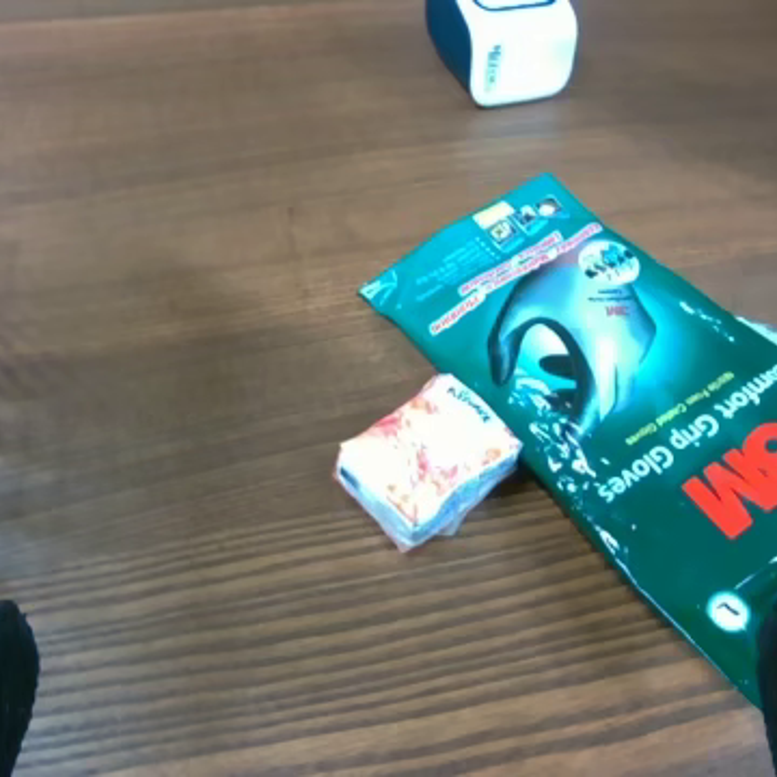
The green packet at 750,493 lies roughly 247 millimeters from the fingertips.
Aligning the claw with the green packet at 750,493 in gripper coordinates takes 148 millimeters to the right and 96 millimeters down.
